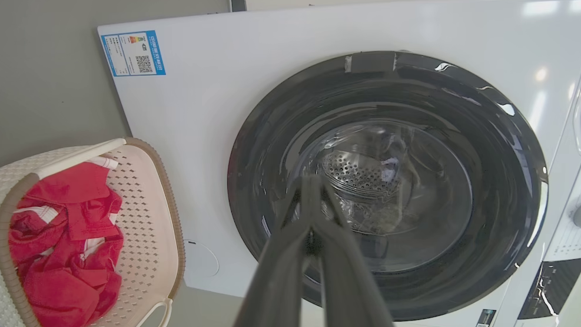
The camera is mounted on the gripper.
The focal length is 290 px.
camera range to the point at (17, 73): 14.8 in
viewer distance to the point at (65, 10): 17.0 in
front-most of the point at (430, 43), the point at (276, 187): The point at (430, 43)
true distance the point at (299, 142) to the point at (17, 73): 14.8 in
